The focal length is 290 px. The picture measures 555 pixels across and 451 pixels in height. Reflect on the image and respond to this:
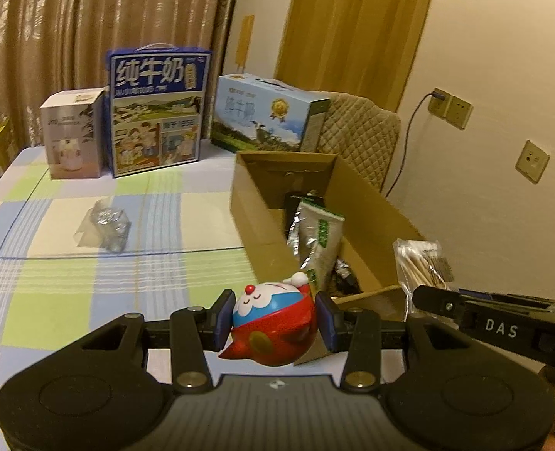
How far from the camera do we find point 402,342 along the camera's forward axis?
0.296 feet

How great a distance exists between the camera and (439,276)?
19.6 cm

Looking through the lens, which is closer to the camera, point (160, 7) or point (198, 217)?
point (198, 217)

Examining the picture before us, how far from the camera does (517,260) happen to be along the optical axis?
59.7cm

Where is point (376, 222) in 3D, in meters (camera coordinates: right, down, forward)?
(0.173, -0.005, 0.486)

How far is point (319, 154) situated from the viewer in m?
0.560

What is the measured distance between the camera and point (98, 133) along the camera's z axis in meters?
0.516

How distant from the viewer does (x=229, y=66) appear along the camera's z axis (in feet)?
4.143

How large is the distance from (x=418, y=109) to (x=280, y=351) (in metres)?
1.032

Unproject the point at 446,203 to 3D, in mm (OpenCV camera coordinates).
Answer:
(554, -73, 832)

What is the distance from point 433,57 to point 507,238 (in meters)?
0.650

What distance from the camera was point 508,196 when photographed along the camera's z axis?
24.26 inches

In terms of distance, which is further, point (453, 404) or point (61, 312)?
point (61, 312)

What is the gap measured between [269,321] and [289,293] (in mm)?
18

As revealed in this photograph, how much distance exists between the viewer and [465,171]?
74.9cm

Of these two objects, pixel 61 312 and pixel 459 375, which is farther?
pixel 61 312

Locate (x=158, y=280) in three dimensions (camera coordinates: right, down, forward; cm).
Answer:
(-18.0, 8.3, 40.4)

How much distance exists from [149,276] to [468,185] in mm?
878

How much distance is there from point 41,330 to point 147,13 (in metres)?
1.545

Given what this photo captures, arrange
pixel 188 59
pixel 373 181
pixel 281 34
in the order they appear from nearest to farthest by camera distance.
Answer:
pixel 188 59, pixel 281 34, pixel 373 181

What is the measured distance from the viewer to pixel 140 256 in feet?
1.419

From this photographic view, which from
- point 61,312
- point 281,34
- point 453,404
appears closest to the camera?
point 453,404

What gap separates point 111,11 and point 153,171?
1193mm
